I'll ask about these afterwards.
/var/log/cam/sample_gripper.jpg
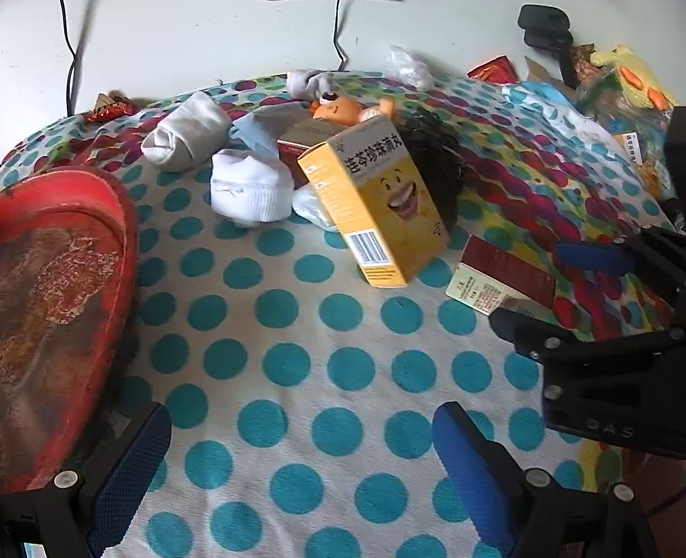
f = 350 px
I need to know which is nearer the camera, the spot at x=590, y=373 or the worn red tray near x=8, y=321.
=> The spot at x=590, y=373.
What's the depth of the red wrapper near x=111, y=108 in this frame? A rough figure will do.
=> 35 cm.
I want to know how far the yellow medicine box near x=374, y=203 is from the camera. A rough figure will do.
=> 17 cm.
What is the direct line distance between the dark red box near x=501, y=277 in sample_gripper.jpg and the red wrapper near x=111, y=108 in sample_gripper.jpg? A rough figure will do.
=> 48 cm.
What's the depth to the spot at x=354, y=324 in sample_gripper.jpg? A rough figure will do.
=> 19 cm.
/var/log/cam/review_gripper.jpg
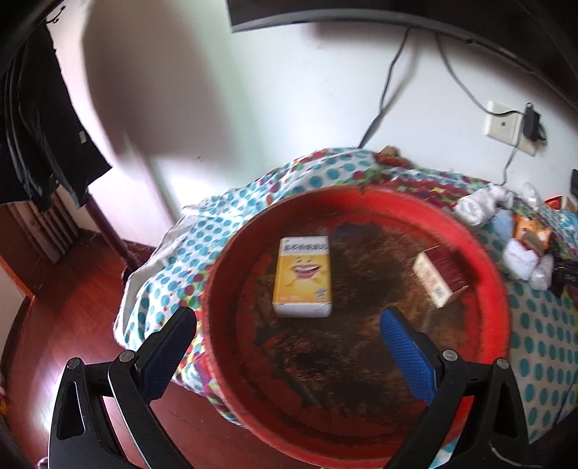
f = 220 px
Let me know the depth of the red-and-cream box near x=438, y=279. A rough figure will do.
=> 19 cm.
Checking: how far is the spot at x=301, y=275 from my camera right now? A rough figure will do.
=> 21 cm.
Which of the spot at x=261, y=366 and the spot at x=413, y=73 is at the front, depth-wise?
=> The spot at x=261, y=366.
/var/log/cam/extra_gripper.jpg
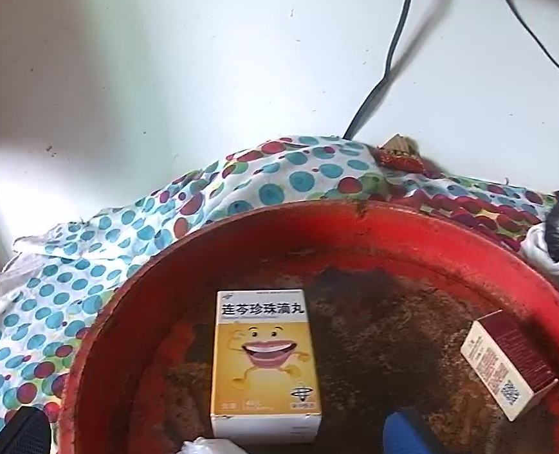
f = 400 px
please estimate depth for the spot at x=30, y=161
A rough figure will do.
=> 57 cm.
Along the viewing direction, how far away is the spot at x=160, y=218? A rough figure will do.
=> 49 cm.
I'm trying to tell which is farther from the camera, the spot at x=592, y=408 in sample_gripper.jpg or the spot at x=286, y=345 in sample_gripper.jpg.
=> The spot at x=286, y=345 in sample_gripper.jpg.
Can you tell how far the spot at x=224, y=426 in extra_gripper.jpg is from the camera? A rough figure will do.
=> 16 cm.
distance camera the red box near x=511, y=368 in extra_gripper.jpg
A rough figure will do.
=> 19 cm.
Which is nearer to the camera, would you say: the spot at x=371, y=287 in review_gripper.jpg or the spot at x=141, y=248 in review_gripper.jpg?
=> The spot at x=371, y=287 in review_gripper.jpg.
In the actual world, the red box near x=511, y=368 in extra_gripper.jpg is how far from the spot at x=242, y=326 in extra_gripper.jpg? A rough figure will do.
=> 16 cm.
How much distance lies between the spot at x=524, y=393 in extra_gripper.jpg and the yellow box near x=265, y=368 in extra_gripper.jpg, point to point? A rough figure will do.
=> 15 cm.
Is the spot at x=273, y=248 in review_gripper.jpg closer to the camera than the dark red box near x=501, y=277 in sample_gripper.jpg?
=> No.
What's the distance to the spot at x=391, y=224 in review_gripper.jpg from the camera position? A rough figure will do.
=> 29 cm.
